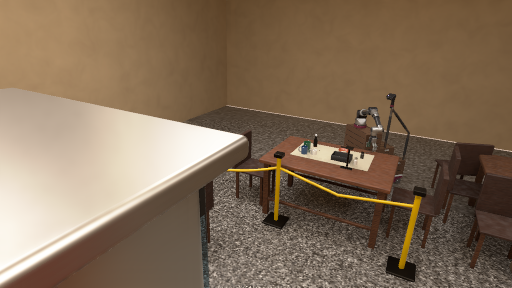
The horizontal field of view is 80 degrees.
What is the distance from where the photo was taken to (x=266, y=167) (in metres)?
3.584

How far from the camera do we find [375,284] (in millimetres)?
2805

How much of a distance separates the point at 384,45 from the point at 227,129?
152.53 inches

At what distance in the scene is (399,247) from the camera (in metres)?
3.289

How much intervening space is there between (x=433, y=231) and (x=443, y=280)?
2.648 feet

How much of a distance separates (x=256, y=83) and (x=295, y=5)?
7.157ft

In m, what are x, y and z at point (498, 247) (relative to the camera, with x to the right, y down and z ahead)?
(2.653, 1.132, 3.324)

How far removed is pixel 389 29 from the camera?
6.406m

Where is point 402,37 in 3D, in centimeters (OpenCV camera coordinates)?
(305.6, -222.1, 633.7)

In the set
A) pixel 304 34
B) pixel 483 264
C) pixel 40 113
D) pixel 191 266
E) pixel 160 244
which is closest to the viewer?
pixel 160 244

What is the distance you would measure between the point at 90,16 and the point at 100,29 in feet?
0.804

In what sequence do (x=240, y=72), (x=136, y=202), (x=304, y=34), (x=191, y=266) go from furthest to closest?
(x=240, y=72) → (x=304, y=34) → (x=191, y=266) → (x=136, y=202)

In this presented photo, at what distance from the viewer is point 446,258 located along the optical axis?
3.146 meters

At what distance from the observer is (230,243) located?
3.290m

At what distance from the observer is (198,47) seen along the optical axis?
7.396 m

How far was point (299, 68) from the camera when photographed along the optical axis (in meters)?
7.607

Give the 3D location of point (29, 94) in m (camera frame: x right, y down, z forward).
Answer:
(-0.918, -0.201, 1.232)

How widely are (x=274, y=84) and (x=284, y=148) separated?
4.520 m

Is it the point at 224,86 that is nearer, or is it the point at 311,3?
the point at 311,3

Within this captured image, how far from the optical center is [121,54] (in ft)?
18.288

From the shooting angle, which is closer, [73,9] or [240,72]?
[73,9]

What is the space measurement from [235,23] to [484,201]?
6.870 m

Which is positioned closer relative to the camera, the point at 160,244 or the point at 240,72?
the point at 160,244
